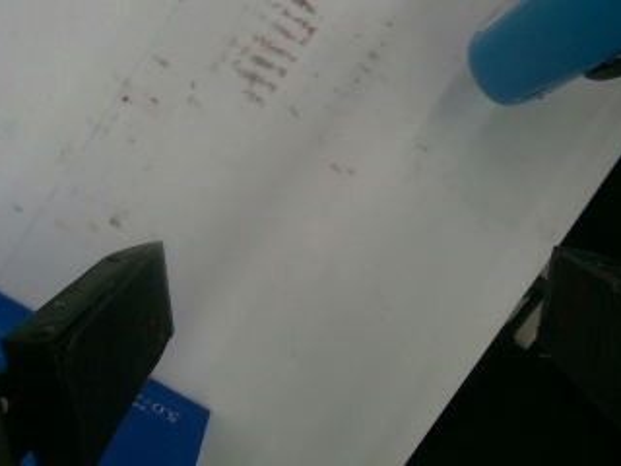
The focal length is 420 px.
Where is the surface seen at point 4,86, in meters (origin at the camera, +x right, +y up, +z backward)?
(-0.178, 0.085, -0.243)

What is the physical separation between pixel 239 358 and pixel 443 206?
0.167m

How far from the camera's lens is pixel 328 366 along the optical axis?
0.282 m

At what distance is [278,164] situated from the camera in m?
0.266

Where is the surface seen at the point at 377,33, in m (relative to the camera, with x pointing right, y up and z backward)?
(0.042, 0.126, -0.267)

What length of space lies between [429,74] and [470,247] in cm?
11.8

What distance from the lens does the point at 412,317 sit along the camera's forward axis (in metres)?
0.287

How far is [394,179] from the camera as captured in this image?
0.276 metres

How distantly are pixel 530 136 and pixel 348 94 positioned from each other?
0.136m

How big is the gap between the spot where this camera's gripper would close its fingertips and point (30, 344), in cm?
7.4

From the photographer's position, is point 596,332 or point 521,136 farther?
point 521,136

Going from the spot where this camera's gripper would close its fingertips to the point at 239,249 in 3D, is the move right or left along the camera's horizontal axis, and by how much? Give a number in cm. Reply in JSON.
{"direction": "left", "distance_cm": 5.4}

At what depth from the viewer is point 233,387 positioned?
0.273m

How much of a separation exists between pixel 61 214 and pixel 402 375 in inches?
9.66

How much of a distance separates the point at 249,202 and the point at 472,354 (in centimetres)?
19.3

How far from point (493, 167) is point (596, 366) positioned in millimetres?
231

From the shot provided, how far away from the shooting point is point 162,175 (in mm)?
258

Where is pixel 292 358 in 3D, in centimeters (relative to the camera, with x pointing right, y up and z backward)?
(-1.2, -8.2, -27.7)

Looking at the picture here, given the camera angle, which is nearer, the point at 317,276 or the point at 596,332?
the point at 596,332

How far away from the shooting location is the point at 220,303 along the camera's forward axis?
26.8 cm

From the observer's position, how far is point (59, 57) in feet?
0.804

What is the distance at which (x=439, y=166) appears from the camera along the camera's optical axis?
280 millimetres

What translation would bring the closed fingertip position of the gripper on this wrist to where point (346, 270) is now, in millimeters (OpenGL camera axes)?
(14, -17, -163)

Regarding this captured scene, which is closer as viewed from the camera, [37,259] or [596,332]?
[596,332]

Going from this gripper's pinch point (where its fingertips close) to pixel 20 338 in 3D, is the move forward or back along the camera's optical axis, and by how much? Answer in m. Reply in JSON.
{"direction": "back", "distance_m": 0.055}
